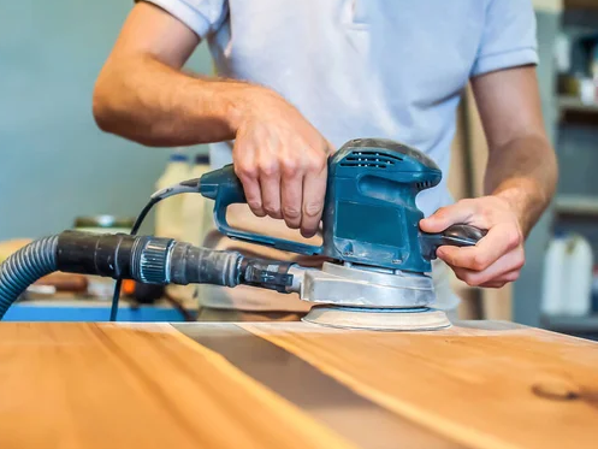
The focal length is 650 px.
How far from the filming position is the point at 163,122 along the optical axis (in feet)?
2.75

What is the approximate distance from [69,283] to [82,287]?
0.09ft

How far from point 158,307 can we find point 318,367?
2.50ft

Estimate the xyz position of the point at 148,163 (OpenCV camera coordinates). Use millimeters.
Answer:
(-470, -192, 2041)

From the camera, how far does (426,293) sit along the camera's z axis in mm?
701

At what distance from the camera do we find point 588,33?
2405mm

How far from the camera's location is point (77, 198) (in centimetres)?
199

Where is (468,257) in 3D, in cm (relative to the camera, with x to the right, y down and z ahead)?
(18, 3, 69)

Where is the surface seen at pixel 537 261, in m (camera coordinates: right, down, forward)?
(0.70, 0.11, 1.89)

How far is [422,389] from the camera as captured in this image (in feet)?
1.44

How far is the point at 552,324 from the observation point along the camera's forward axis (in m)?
2.20

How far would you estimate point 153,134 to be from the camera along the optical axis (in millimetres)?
866

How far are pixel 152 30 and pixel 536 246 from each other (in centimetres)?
138

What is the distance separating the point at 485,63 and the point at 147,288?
0.75 meters

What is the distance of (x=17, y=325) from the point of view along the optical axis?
2.04 feet

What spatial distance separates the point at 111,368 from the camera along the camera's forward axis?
45cm

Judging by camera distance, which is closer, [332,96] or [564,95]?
[332,96]

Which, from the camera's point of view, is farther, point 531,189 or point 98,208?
point 98,208

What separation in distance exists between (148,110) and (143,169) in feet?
4.06

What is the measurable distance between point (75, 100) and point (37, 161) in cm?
22

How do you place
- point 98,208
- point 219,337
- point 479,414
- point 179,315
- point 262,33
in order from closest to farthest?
point 479,414
point 219,337
point 262,33
point 179,315
point 98,208

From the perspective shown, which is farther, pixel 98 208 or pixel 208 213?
pixel 98 208

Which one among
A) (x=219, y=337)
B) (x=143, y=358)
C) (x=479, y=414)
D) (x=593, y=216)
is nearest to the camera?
(x=479, y=414)
